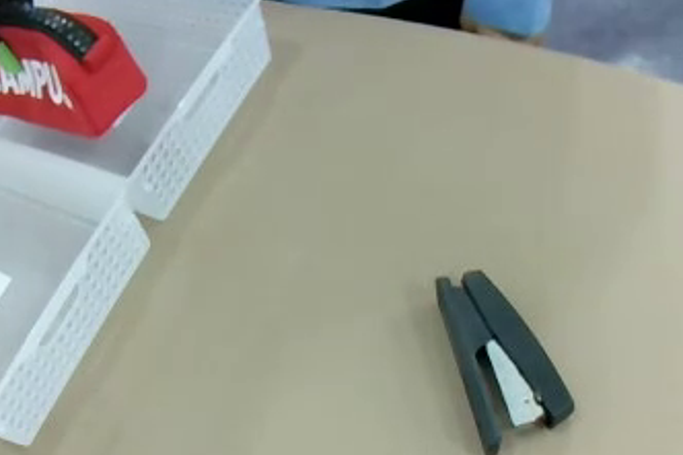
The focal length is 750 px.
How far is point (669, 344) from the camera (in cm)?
45.3
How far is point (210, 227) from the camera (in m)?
0.60
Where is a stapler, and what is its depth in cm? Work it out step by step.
Location: (490, 340)
Edges: (460, 369), (539, 344)
Span in pixels = √((539 - 460)² + (369 - 344)²) = 83 px
Real span ≈ 5.3 cm
Distance = focal length × real span / span in pixels = 750 × 5.3 / 83 = 47.9 cm
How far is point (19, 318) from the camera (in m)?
0.61
